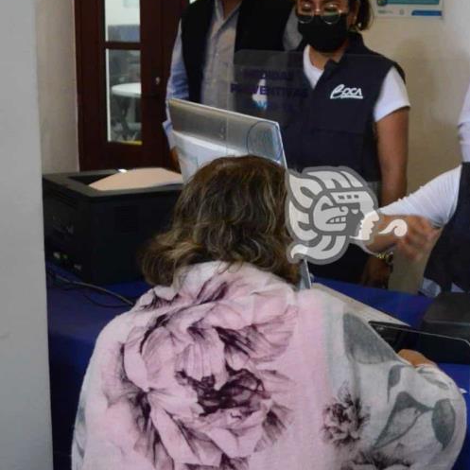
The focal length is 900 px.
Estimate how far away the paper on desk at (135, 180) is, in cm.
236.5
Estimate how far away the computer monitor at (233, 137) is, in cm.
182.9
